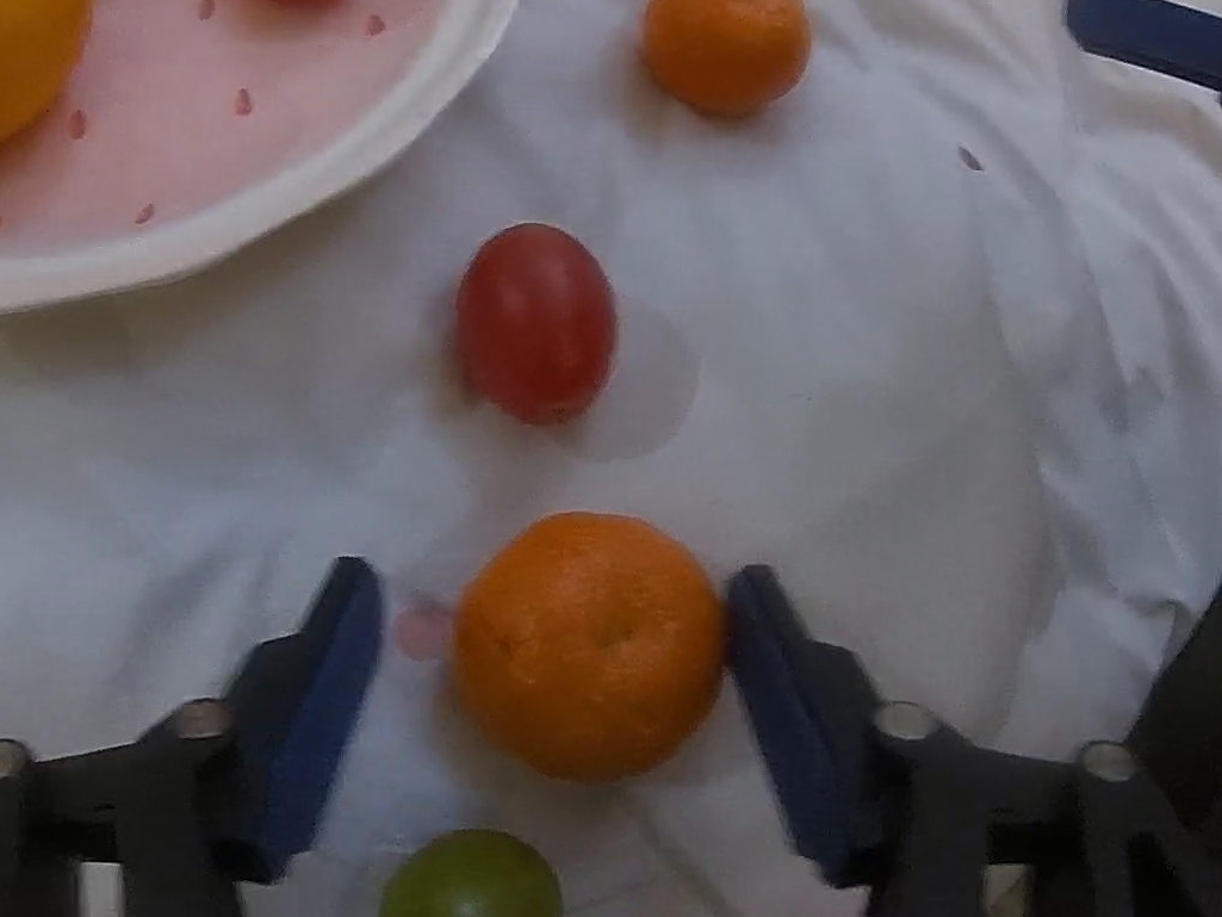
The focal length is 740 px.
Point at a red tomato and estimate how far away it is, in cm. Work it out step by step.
Pixel: (535, 324)
Endpoints: (529, 425), (541, 224)
Size in pixels = sqrt((541 - 529)^2 + (425 - 224)^2) = 201 px
Real size: about 3.8 cm
Distance = focal length * real size / size in pixels = 740 * 3.8 / 201 = 14.0 cm
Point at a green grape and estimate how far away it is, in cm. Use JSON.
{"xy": [470, 915], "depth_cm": 9.3}
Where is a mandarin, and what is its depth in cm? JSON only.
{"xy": [589, 646], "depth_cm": 10.3}
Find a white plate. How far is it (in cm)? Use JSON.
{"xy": [428, 104], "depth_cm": 13.0}
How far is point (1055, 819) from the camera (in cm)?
5.7
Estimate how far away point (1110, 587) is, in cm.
16.8
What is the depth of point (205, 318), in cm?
13.1
